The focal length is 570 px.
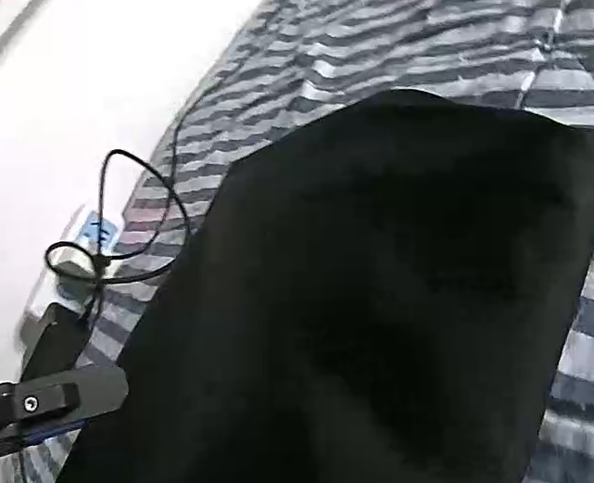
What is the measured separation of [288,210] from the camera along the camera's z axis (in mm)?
240

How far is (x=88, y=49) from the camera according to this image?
545mm

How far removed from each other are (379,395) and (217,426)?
0.232ft

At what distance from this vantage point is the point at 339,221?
0.212m

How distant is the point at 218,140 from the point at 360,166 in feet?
0.765

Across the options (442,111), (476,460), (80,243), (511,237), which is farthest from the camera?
(80,243)

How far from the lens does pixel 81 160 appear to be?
563mm

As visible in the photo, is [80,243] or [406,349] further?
[80,243]

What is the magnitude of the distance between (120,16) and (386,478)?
56.3cm

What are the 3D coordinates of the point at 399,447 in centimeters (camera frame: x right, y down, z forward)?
(2.6, 5.3, 14.0)

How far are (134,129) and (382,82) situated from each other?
37.7cm

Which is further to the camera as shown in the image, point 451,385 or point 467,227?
point 467,227

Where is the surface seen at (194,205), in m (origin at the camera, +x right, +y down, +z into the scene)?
(-0.070, -0.026, 0.389)

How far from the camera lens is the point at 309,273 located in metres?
0.207

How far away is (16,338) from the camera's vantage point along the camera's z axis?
537 mm

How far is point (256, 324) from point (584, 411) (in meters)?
0.127

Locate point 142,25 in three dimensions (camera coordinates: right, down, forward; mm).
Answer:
(-177, -234, 575)

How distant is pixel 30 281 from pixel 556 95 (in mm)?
513

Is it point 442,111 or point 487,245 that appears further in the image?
point 442,111

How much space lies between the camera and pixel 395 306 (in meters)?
0.169

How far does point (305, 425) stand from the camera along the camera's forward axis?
16.7 centimetres

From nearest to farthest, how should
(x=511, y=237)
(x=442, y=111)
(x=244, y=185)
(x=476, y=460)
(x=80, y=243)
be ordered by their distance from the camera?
(x=476, y=460) → (x=511, y=237) → (x=442, y=111) → (x=244, y=185) → (x=80, y=243)

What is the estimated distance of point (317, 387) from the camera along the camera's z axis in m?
0.173
